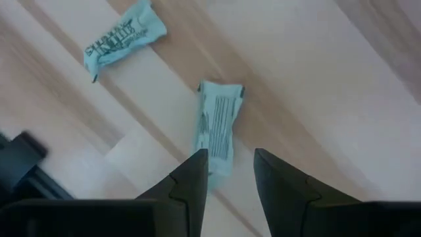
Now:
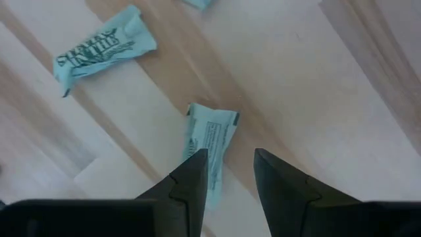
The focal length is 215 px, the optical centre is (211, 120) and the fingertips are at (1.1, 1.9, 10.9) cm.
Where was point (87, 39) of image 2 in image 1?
[108, 31]
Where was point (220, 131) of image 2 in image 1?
[229, 104]
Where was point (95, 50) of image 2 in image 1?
[115, 39]
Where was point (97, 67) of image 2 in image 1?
[118, 54]
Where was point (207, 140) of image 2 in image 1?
[217, 113]
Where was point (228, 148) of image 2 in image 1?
[237, 119]
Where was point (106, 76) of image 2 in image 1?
[126, 63]
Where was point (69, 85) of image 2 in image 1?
[96, 72]
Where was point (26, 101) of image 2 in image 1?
[63, 90]
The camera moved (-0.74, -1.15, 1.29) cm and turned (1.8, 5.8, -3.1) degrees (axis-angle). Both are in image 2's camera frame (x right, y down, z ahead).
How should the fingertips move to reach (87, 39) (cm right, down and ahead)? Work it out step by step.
Same point in image 1: (108, 31)
Lens distortion: small
Corrected for the turn = (108, 31) rotated by (-1.8, -5.8, 3.1) degrees = (87, 28)
Parallax in y = 28 − 39 = -11 px
Pixels from centre = 28 − 120 = -92 px
Depth = (focal length × move down − pixels from centre × move ahead) / parallax = (215 × (-1.15) − (-92) × 1.29) / (-11) = (-247.25 − (-118.68)) / (-11) = -128.57 / (-11) = 11.7 cm
Right of the camera = (x − centre x) × depth / focal length = (87 − 211) × 11.7 / 215 = -6.7 cm
Down from the camera = (y − centre y) × depth / focal length = (39 − 120) × 11.7 / 215 = -4.4 cm
Offset = (right, down, depth) − fingertips = (-6.7, -4.4, 11.7) − (1.1, 1.9, 10.9) = (-7.8, -6.3, 0.8) cm
Between the fingers? no
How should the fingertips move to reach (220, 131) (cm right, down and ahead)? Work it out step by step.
Same point in image 1: (229, 104)
Lens distortion: small
Corrected for the turn = (229, 104) rotated by (-1.8, -5.8, 3.1) degrees = (208, 111)
Parallax in y = 111 − 131 = -20 px
Pixels from centre = 111 − 120 = -9 px
Depth = (focal length × move down − pixels from centre × move ahead) / parallax = (215 × (-1.15) − (-9) × 1.29) / (-20) = (-247.25 − (-11.61)) / (-20) = -235.64 / (-20) = 11.8 cm
Right of the camera = (x − centre x) × depth / focal length = (220 − 211) × 11.8 / 215 = 0.5 cm
Down from the camera = (y − centre y) × depth / focal length = (131 − 120) × 11.8 / 215 = 0.6 cm
Offset = (right, down, depth) − fingertips = (0.5, 0.6, 11.8) − (1.1, 1.9, 10.9) = (-0.6, -1.3, 0.9) cm
Between the fingers? maybe
